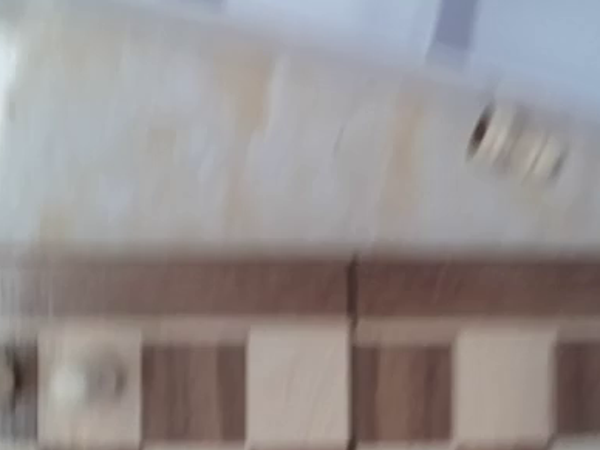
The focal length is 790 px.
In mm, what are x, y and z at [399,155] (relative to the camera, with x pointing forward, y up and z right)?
(253, 22, 32)

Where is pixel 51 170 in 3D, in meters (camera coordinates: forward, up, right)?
(0.246, 0.017, -0.080)

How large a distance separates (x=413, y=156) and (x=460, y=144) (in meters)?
0.016

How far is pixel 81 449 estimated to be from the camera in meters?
0.214

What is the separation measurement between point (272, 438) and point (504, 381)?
0.069 metres

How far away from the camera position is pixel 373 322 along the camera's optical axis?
0.221m

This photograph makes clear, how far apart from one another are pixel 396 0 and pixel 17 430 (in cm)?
17.9

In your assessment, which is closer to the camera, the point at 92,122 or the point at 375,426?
the point at 375,426

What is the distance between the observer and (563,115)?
256 millimetres

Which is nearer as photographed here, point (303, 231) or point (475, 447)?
point (475, 447)

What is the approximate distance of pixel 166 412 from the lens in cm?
21.6

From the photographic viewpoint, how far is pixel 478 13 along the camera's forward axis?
0.257m

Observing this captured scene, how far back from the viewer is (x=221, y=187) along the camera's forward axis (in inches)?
9.79

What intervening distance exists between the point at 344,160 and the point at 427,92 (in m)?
0.036

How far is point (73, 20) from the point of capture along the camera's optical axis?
25.1 centimetres

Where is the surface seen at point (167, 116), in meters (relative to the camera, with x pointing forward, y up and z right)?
(0.250, 0.035, -0.042)

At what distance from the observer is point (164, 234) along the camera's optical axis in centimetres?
24.6

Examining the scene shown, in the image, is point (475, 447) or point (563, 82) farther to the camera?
point (563, 82)

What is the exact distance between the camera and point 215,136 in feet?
0.821

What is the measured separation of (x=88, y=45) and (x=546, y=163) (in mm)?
156

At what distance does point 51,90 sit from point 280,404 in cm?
12.4
